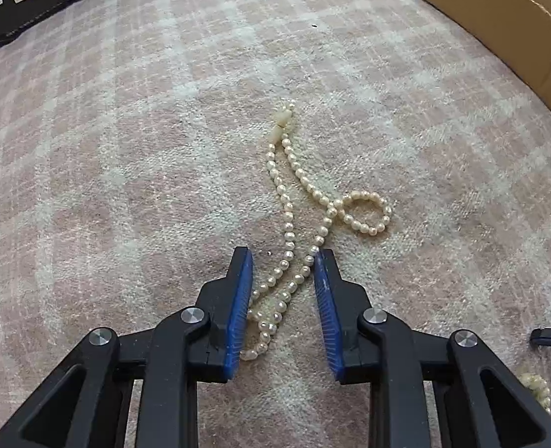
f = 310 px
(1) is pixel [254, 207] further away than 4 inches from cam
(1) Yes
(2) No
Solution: (1)
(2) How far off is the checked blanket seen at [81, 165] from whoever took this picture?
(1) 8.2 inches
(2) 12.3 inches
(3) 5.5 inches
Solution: (3)
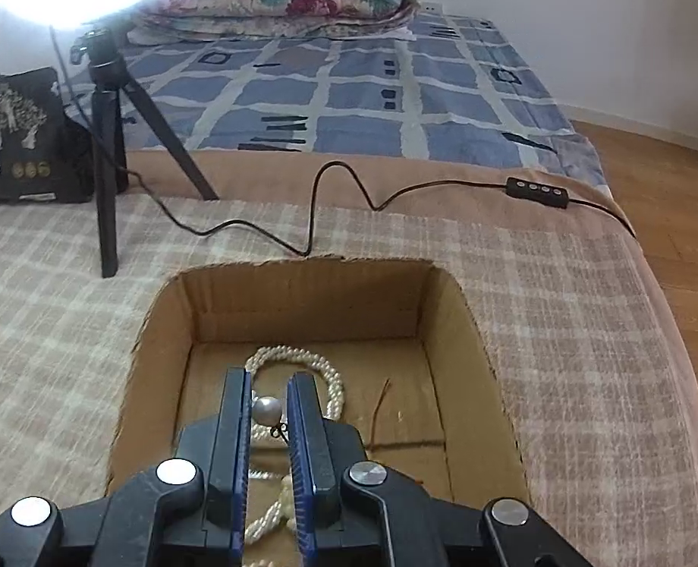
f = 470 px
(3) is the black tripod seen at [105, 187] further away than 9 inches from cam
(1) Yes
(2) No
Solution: (1)
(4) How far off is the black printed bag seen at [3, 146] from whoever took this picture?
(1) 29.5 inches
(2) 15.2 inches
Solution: (2)
